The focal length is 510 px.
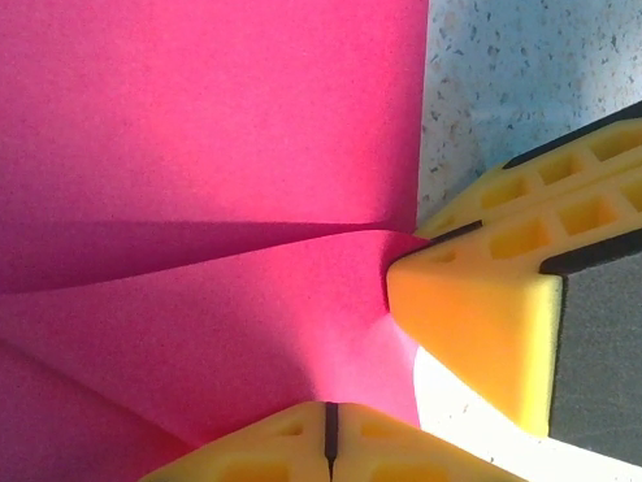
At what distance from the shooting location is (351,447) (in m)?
0.073

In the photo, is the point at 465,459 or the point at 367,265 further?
the point at 367,265

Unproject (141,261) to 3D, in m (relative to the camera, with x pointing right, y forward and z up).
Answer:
(-0.027, 0.077, -0.003)

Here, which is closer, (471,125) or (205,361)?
(205,361)

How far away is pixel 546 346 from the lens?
81 millimetres

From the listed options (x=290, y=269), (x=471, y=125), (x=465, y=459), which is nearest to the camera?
(x=465, y=459)

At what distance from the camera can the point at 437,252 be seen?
0.102m

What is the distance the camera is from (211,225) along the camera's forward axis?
3.29 inches

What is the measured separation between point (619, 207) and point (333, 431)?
0.059 meters

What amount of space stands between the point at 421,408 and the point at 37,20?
114 mm

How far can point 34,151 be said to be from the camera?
0.066 meters

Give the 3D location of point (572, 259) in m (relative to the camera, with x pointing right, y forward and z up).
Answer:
(0.039, 0.078, -0.003)

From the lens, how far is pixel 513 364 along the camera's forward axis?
0.086 metres

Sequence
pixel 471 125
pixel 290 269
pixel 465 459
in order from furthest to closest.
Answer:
pixel 471 125
pixel 290 269
pixel 465 459

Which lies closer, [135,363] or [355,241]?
[135,363]

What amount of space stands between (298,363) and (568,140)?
0.078 meters

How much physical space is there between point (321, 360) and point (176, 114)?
0.172 feet

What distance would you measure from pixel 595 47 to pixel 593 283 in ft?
0.394

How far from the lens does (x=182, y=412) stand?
82mm

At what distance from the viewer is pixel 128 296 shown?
0.242ft

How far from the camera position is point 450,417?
0.137 metres

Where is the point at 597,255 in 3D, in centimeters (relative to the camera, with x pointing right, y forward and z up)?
(4.2, 7.6, -0.2)

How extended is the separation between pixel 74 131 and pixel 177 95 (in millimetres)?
16
